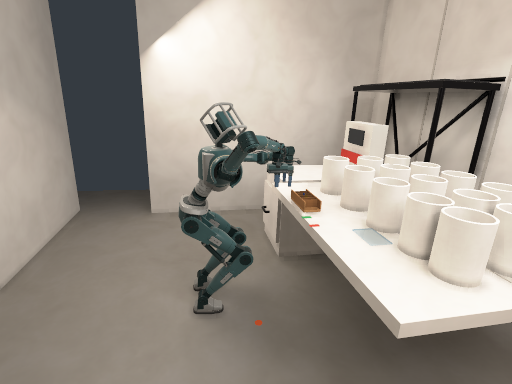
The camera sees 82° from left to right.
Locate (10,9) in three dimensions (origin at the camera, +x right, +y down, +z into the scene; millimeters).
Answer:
(-1918, -1426, 2307)

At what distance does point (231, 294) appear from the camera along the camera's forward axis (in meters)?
2.142

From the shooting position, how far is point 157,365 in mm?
1557

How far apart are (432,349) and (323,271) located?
3.016 ft

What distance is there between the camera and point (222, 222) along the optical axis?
80.64 inches

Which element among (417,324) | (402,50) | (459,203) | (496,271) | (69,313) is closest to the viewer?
(417,324)

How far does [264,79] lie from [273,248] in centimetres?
190.0

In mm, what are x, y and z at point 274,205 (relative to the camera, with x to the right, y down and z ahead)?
(166, 121, 2653)

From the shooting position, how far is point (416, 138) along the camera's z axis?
301.1cm

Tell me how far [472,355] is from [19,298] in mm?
2886

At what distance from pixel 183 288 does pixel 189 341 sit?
1.704 ft

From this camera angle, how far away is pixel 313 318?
6.349ft

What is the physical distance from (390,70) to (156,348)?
353.8cm

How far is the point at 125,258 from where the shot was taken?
8.404 feet

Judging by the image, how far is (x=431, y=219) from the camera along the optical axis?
1.260 meters

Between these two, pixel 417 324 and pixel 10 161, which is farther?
pixel 10 161

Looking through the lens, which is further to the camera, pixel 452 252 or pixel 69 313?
pixel 69 313

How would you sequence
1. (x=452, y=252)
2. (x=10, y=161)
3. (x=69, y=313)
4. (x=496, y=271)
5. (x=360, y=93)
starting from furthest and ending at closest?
1. (x=360, y=93)
2. (x=10, y=161)
3. (x=69, y=313)
4. (x=496, y=271)
5. (x=452, y=252)

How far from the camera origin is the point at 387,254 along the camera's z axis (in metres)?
1.353

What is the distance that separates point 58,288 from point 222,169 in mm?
1615

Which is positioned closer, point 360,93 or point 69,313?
point 69,313

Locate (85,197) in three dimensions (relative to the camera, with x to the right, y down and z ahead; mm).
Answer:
(-2323, 75, 4022)

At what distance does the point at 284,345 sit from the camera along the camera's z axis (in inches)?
67.46
